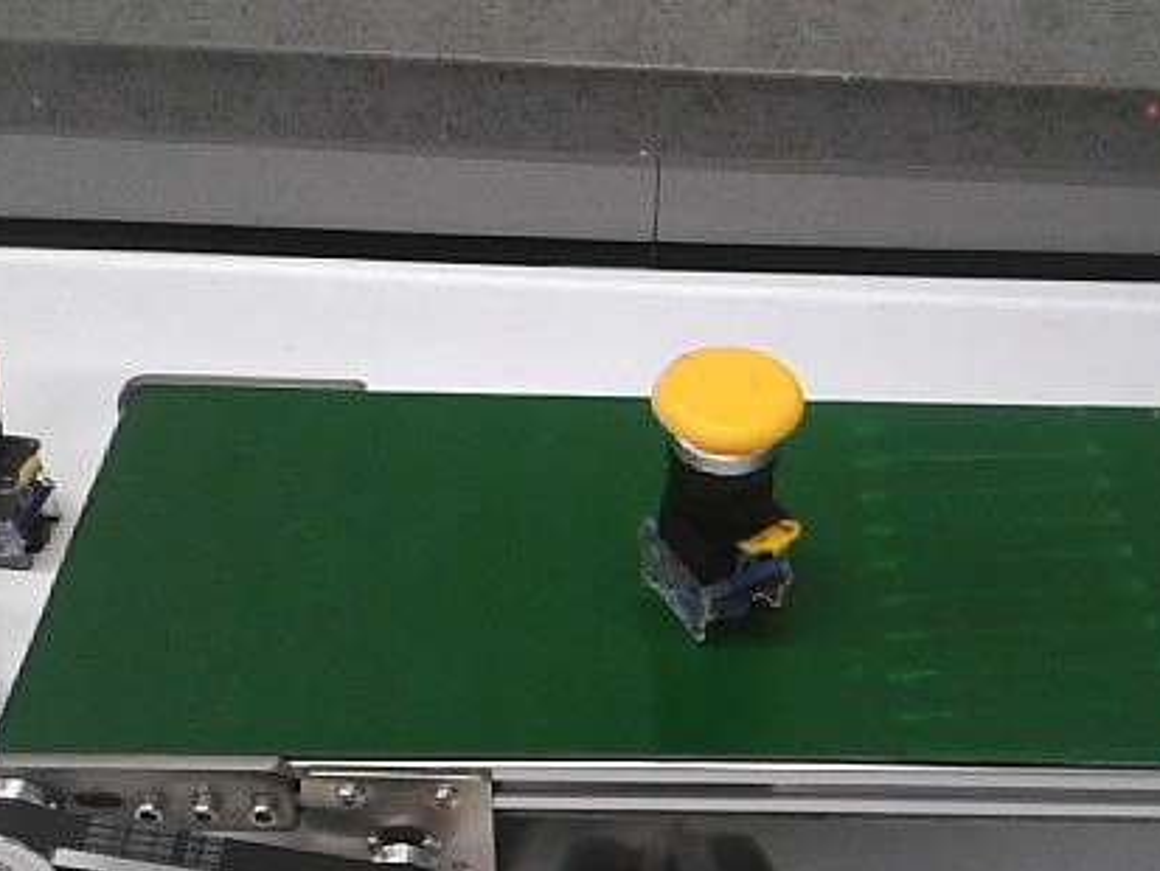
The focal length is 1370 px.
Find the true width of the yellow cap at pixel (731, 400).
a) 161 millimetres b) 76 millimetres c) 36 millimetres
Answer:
c
